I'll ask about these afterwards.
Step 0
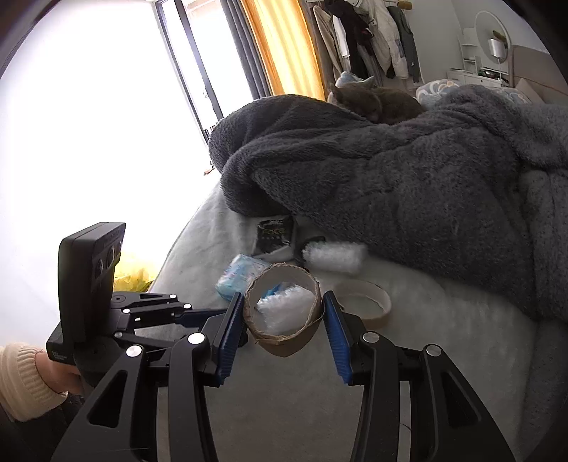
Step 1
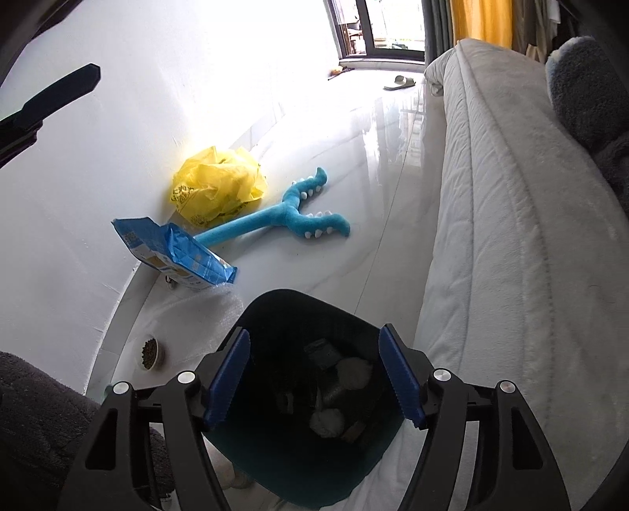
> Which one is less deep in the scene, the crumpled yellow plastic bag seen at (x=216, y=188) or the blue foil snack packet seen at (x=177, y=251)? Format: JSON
{"estimate": "blue foil snack packet"}
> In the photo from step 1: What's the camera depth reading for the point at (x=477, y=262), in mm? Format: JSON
{"estimate_mm": 153}
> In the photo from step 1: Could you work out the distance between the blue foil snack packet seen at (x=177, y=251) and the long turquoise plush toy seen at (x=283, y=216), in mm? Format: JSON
{"estimate_mm": 324}
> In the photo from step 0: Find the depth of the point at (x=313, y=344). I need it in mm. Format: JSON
{"estimate_mm": 171}
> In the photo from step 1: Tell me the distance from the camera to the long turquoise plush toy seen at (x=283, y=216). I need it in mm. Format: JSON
{"estimate_mm": 688}
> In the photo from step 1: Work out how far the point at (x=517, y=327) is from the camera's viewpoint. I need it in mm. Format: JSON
{"estimate_mm": 89}
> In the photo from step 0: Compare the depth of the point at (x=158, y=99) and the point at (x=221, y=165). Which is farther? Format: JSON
{"estimate": "point at (x=158, y=99)"}
